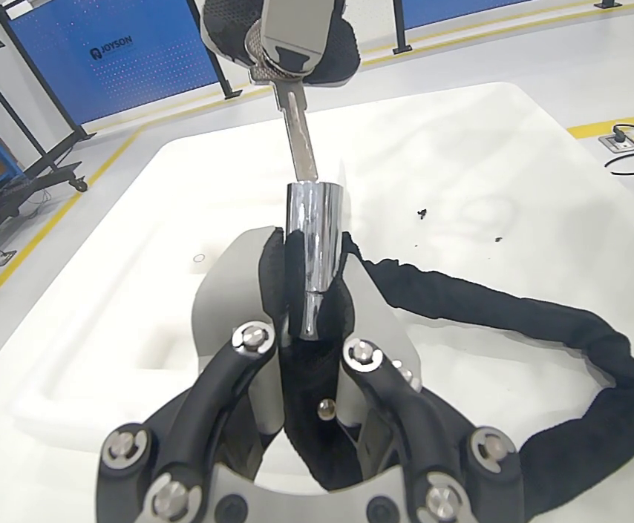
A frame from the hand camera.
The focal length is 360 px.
measured depth of the spot at [447, 218] (mm): 340
the spot at [257, 134] distance to camera (mm): 577
Euclidean distance the spot at [560, 20] to the spot at [127, 137] (mm): 3487
range to the spot at [522, 103] (mm): 479
the spot at [127, 137] distance from lens (mm): 2943
the spot at [277, 125]-the spot at [560, 20] closer to camera: spot at [277, 125]
